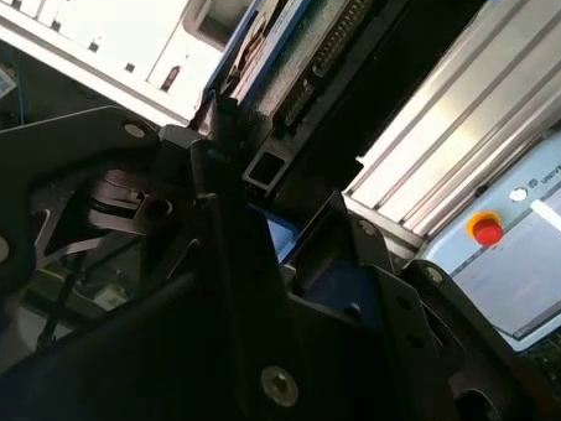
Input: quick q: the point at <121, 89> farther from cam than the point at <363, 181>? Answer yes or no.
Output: No
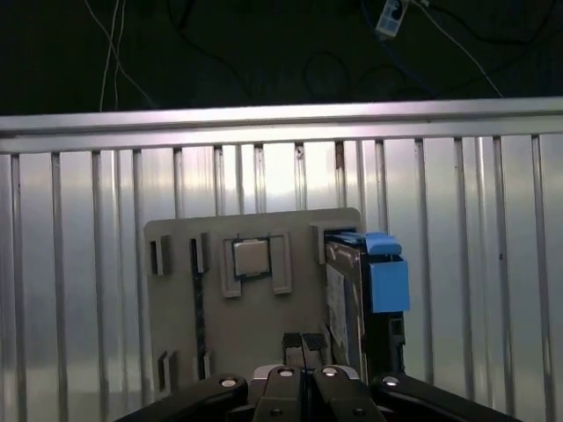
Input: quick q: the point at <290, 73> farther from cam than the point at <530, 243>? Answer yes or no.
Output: Yes
